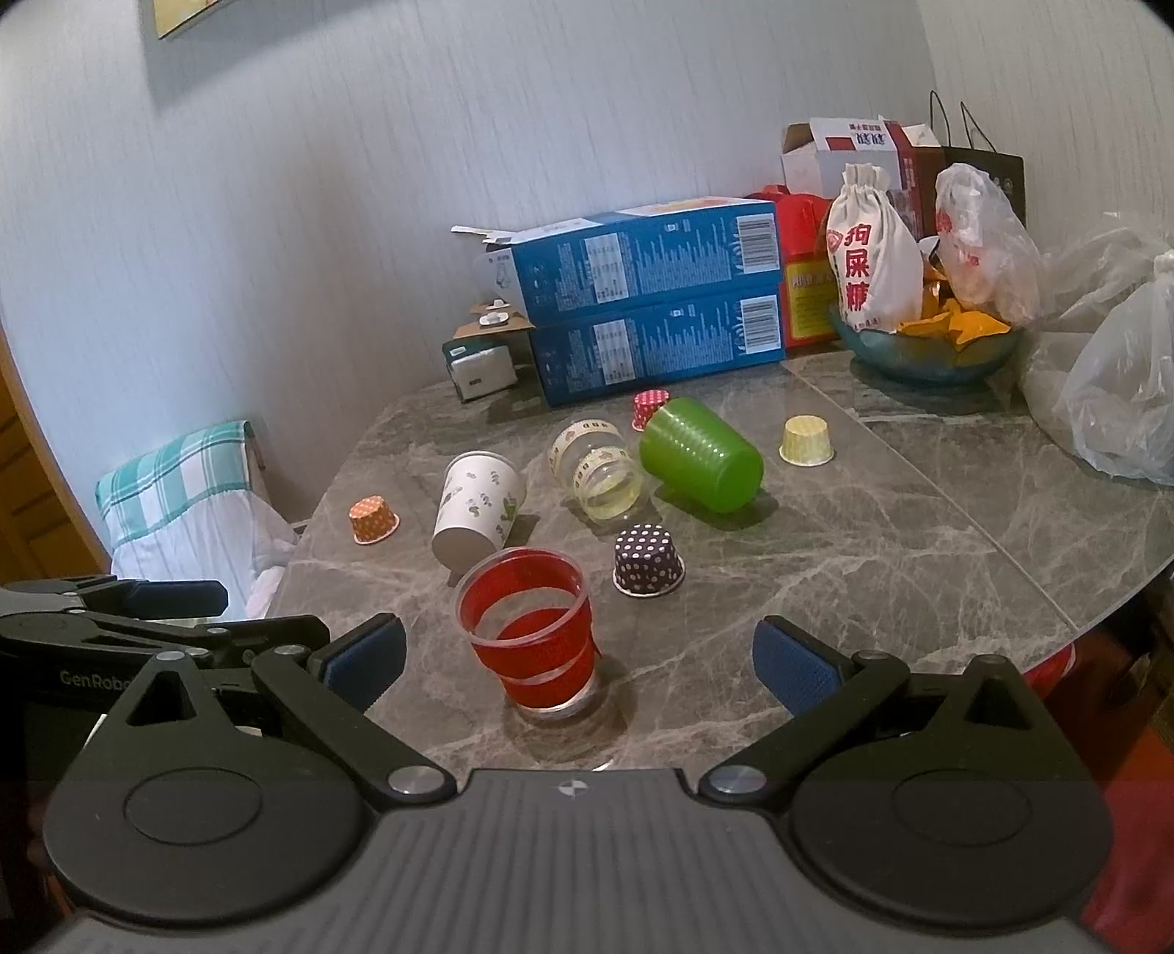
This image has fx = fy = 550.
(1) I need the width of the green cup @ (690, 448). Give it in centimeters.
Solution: 6.2
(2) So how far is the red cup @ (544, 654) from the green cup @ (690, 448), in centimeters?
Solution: 20.6
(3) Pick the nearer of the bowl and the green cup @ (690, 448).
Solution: green cup
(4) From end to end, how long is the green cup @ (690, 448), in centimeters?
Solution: 10.0
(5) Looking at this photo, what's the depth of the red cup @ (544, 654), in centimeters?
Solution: 25.9
